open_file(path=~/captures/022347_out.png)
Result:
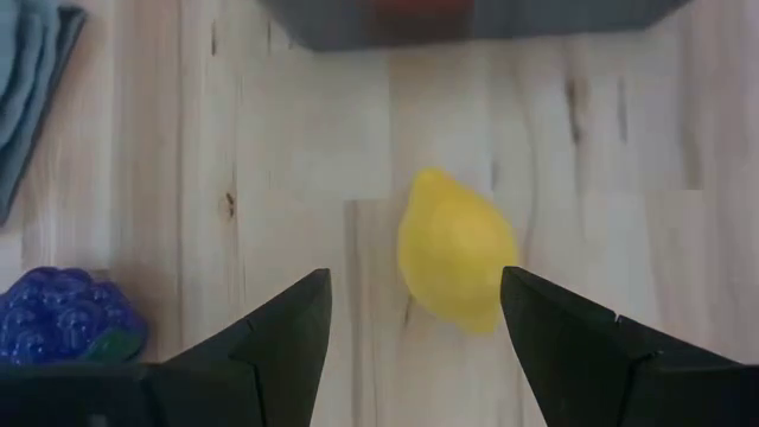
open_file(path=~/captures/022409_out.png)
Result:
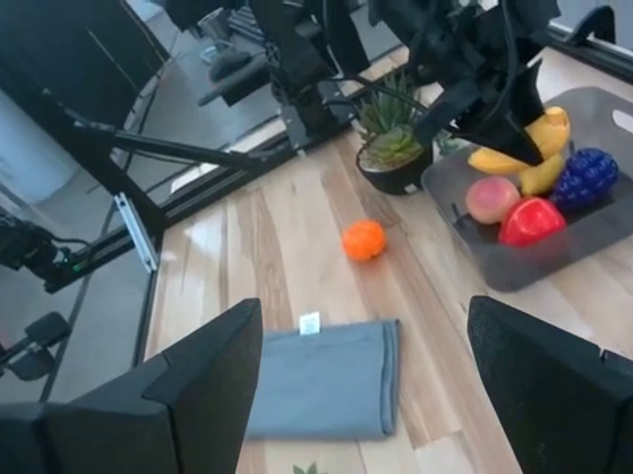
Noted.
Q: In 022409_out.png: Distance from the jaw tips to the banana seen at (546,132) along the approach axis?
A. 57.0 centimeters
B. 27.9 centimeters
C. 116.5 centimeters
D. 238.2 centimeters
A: B
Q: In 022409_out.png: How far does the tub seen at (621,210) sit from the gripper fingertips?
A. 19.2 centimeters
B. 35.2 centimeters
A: B
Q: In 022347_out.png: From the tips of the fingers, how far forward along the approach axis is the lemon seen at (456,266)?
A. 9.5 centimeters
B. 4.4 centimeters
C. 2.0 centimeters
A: C
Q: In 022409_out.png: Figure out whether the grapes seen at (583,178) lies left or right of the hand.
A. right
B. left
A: A
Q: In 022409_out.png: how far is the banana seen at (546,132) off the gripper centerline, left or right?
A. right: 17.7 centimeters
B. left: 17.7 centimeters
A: A
